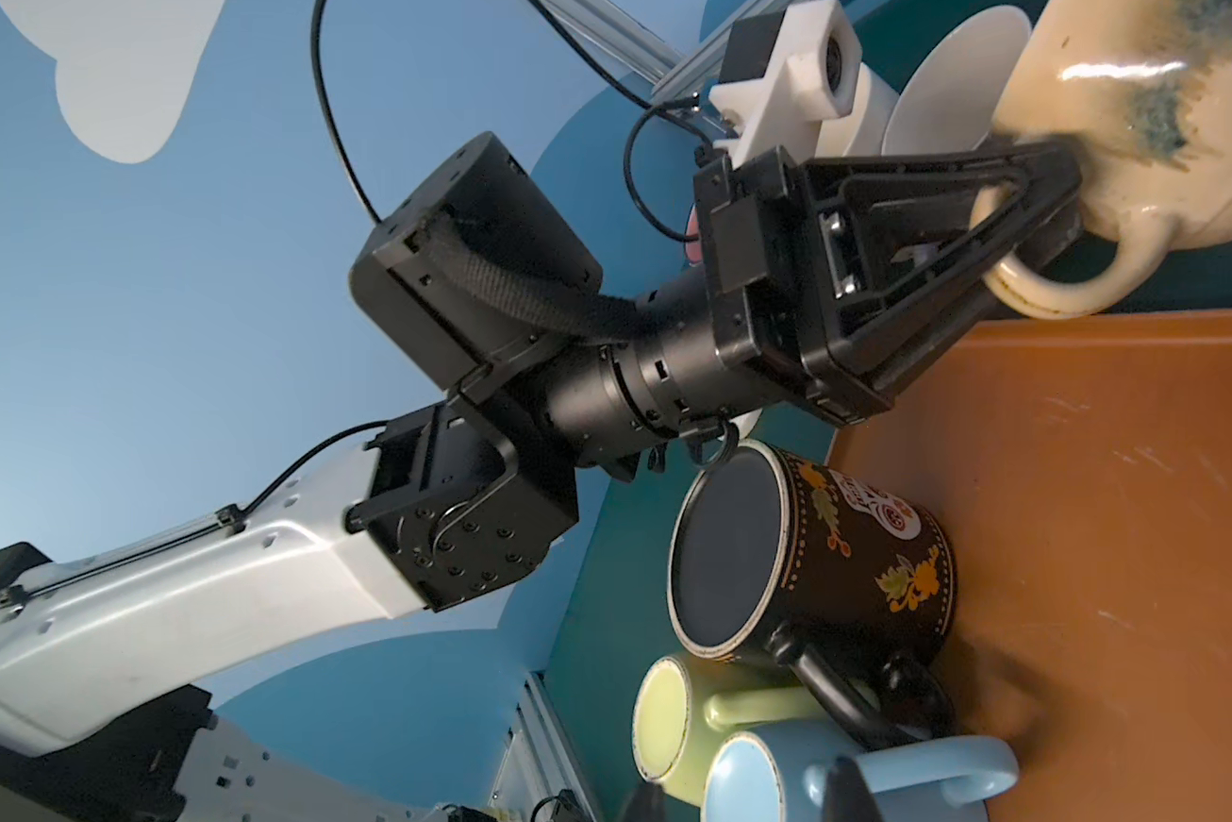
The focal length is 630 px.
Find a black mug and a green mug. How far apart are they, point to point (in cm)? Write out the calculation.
Black mug: at (808, 566), depth ≈ 27.8 cm
Green mug: at (701, 699), depth ≈ 31.4 cm
Difference across the image ≈ 8.2 cm
Depth difference = 31.4 - 27.8 = 3.6 cm
Straight-line distance = √(difference across the image² + depth difference²) = √(8.2² + 3.6²) = 9.0 cm
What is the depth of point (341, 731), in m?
0.724
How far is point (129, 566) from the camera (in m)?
0.251
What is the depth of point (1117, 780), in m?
0.242
